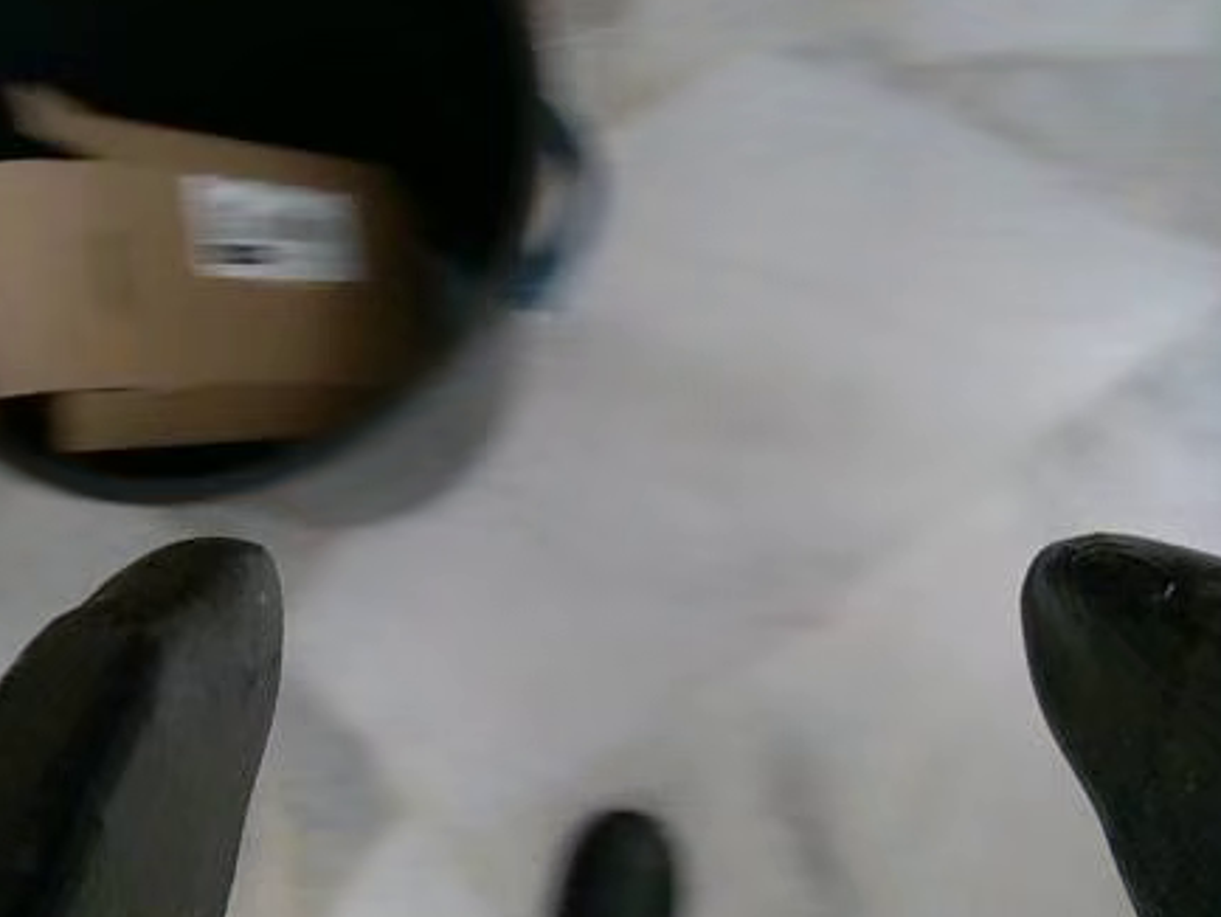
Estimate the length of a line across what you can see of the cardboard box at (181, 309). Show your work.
Actual size ≈ 15.1 cm
Endpoints: (169, 131), (191, 442)
Size in pixels = √((191 - 169)² + (442 - 131)²) = 312 px
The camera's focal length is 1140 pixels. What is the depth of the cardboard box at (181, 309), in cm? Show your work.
Depth = focal length × actual size / size in pixels = 1140 × 15.1 / 312 = 55.2 cm
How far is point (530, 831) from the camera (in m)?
0.65
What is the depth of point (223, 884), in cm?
9.3
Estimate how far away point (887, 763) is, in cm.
62.5
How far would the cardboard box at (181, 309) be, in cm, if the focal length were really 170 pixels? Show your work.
Depth = focal length × actual size / size in pixels = 170 × 15.1 / 312 = 8.2 cm
